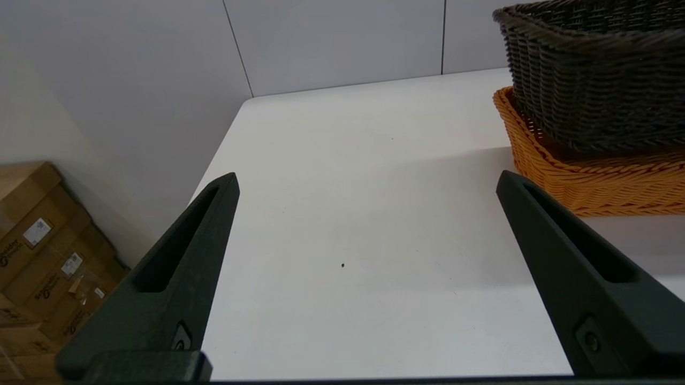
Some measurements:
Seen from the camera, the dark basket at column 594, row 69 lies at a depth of 10.6 inches.
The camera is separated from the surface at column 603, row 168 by 11.6 inches.
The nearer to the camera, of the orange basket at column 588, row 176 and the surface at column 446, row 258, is the orange basket at column 588, row 176.
